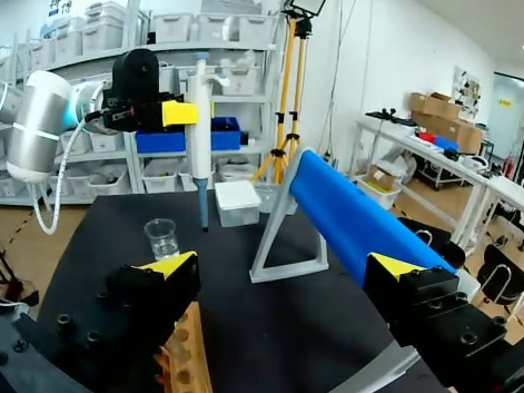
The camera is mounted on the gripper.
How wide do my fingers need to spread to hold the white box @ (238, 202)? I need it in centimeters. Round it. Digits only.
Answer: 11
